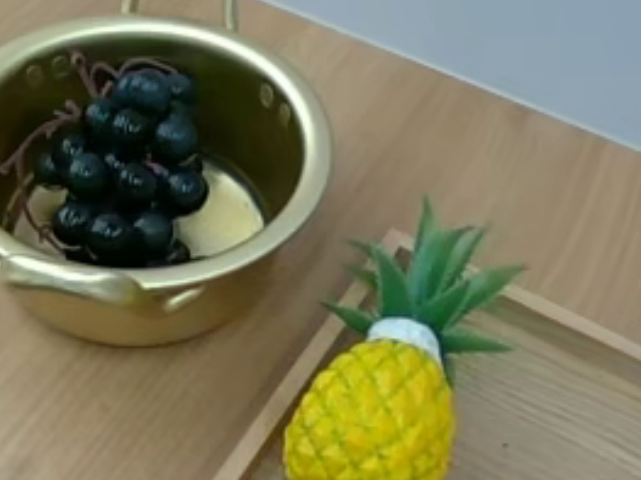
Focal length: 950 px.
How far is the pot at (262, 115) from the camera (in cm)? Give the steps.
Actual size: about 15.8 cm
Edges: (49, 28), (240, 310)
Apparent size = sqrt((240 - 49)^2 + (310 - 28)^2) = 341 px
Distance from the camera = focal length * actual size / apparent size = 950 * 15.8 / 341 = 44.0 cm
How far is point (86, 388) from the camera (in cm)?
40.6
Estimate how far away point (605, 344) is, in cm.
40.1
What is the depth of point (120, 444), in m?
0.391
